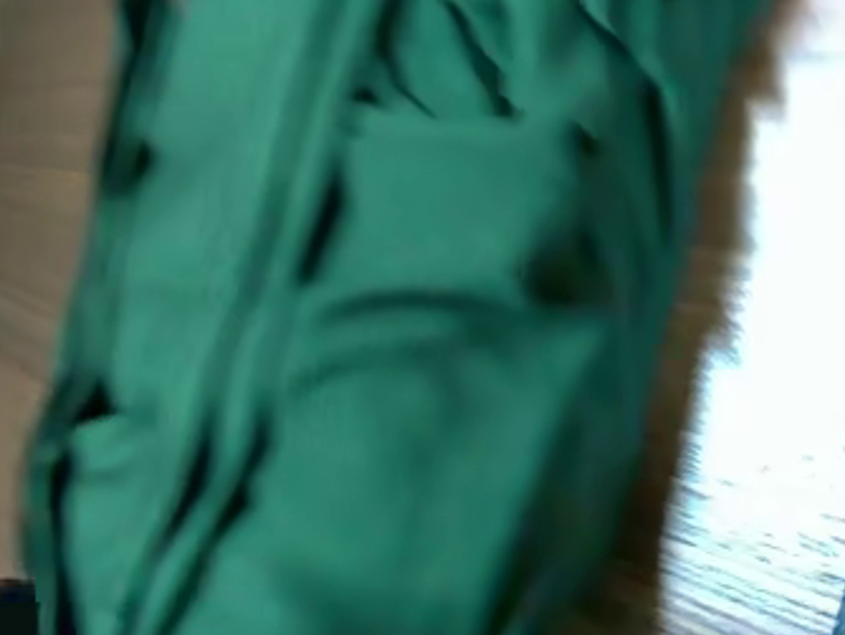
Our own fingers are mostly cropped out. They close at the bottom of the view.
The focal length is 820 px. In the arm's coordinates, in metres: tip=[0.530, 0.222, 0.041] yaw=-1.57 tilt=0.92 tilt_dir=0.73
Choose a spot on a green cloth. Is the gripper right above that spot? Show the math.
Green cloth: at (393, 330)
Where the gripper would land: (557, 599)
Offset right in the image ≈ -0.012 m
Offset up in the image ≈ 0.037 m
Image right, in the arm's axes = (cos(yaw), sin(yaw)) = (cos(-1.57), sin(-1.57)) = (0.001, -1.000)
Image up, in the arm's axes = (-sin(yaw), cos(yaw)) = (1.000, 0.001)
Move = offset right × image right + offset up × image up = -0.012 × (0.001, -1.000) + 0.037 × (1.000, 0.001) = (0.037, 0.012) m
Target = tip + move = (0.530, 0.222) + (0.037, 0.012) = (0.567, 0.234) m
Distance to move = √(0.037² + 0.012²) = 0.039 m
Lined up (within 0.02 m)? 0.039 ≥ 0.02, so no
